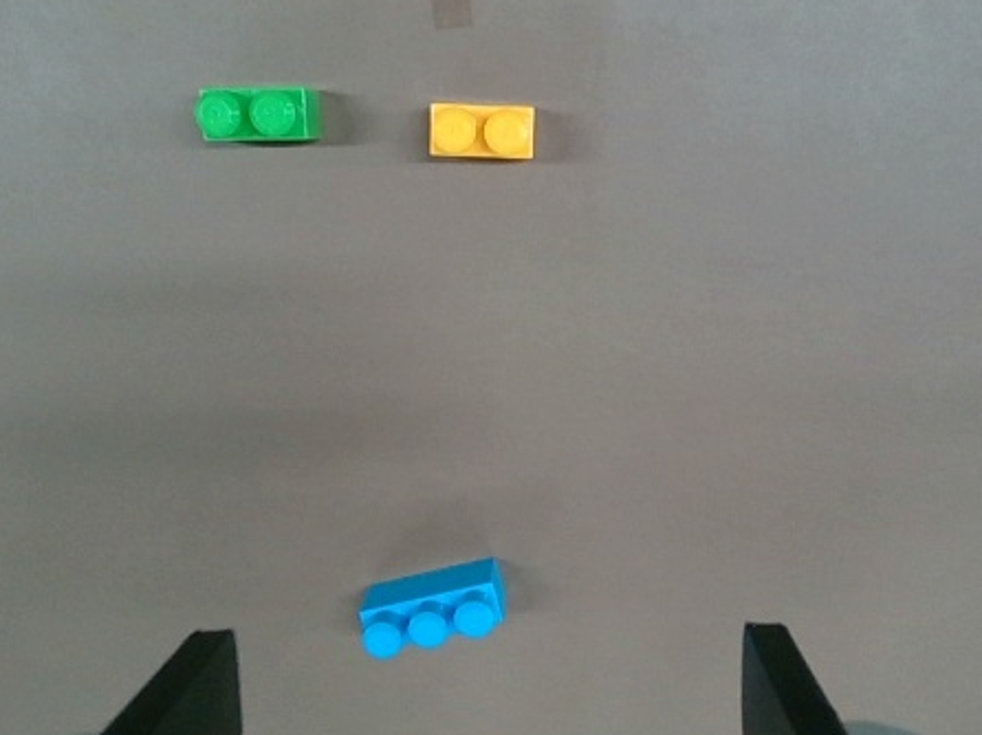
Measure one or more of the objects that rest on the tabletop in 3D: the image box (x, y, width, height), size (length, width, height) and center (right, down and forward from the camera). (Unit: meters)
1. green toy brick: [196, 86, 125, 57], [0.063, 0.032, 0.053], [-0.138, -0.154, 0.523] m
2. yellow toy brick: [429, 103, 106, 58], [0.060, 0.031, 0.052], [-0.004, -0.146, 0.520] m
3. blue toy brick: [359, 557, 147, 101], [0.098, 0.039, 0.051], [-0.037, 0.162, 0.607] m

